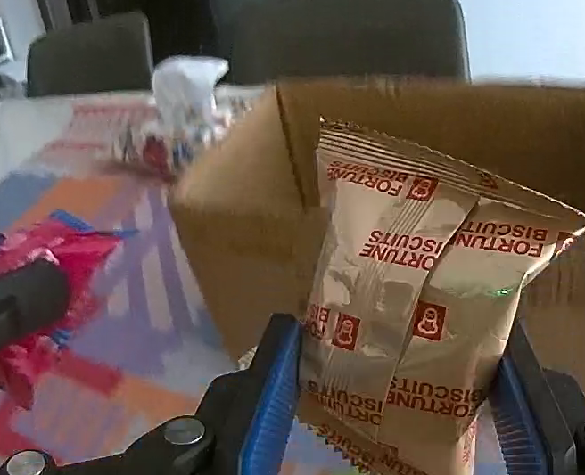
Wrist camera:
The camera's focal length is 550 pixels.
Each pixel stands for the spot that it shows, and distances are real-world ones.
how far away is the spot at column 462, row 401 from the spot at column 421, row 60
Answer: about 69.2 centimetres
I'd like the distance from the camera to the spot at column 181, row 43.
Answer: about 269.5 centimetres
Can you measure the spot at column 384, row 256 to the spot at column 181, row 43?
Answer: about 283.6 centimetres
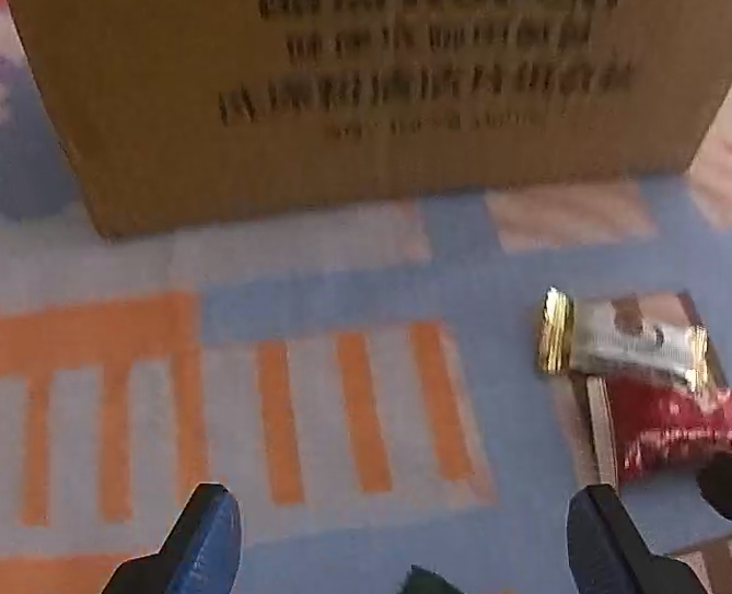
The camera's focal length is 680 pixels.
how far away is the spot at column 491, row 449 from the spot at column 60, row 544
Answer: about 12.6 centimetres
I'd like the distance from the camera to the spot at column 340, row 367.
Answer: about 19.9 centimetres
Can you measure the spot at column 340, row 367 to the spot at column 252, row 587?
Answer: about 7.0 centimetres
